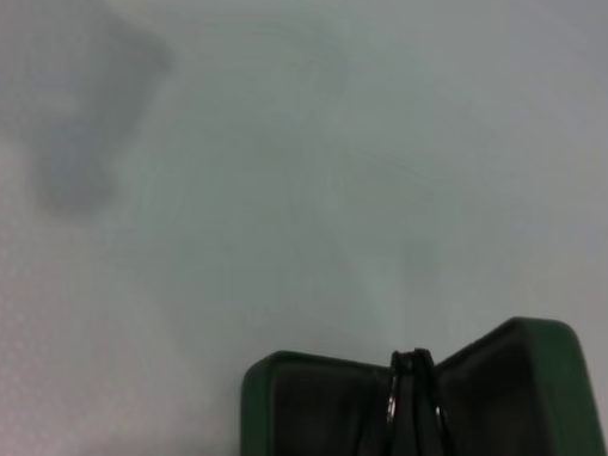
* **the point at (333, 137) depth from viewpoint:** 27.2 centimetres
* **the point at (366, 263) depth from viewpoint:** 25.6 centimetres
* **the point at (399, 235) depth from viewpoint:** 27.2 centimetres
